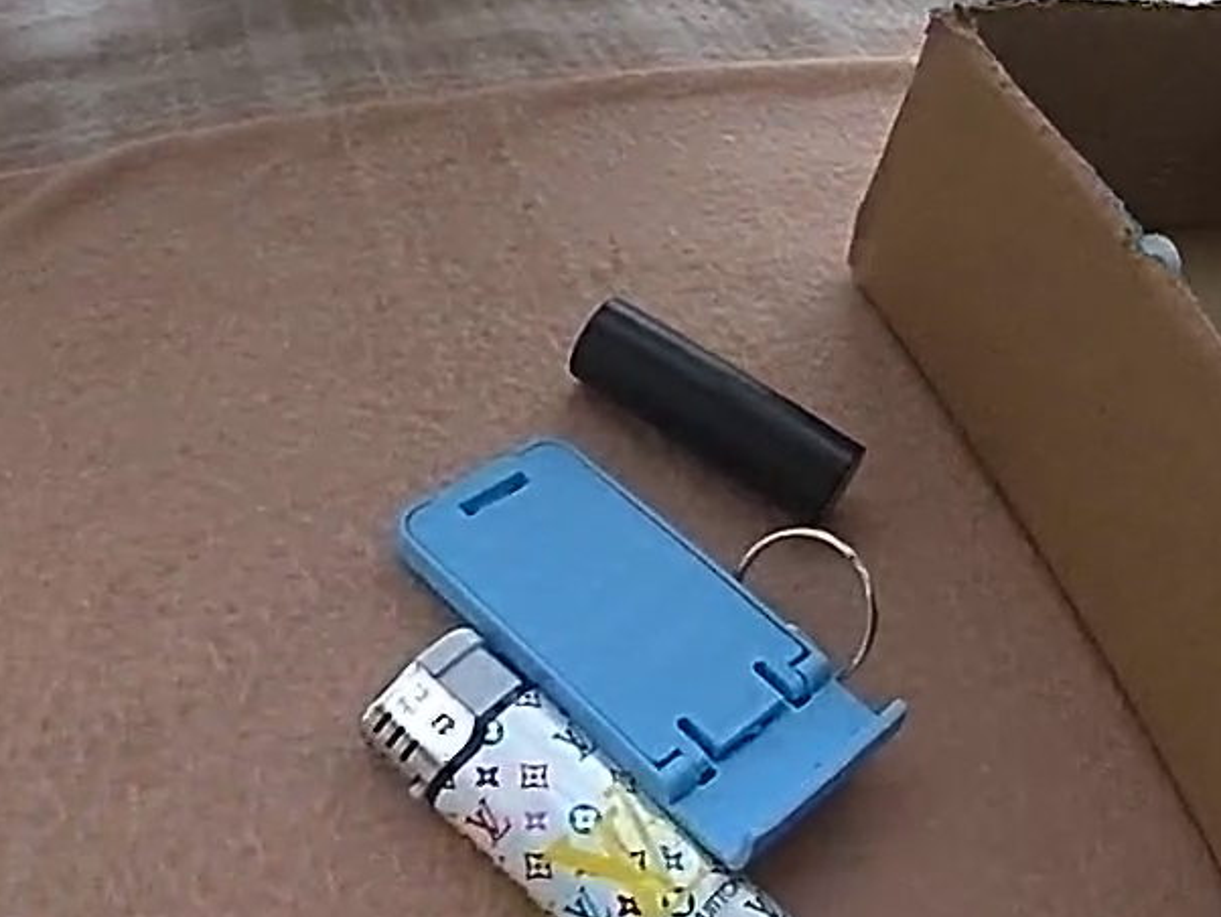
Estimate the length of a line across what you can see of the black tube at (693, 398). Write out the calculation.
True size ≈ 5.1 cm
Opposite edges: (582, 329), (842, 492)
Apparent size = √((842 − 582)² + (492 − 329)²) = 307 px
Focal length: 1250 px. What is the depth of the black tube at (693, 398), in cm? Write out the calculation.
Depth = focal length × true size ÷ apparent size = 1250 × 5.1 ÷ 307 = 20.8 cm
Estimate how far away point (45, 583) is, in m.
0.186
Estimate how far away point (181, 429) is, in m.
0.204
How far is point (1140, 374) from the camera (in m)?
0.167
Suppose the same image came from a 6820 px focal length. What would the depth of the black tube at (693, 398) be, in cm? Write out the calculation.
Depth = focal length × true size ÷ apparent size = 6820 × 5.1 ÷ 307 = 113.3 cm
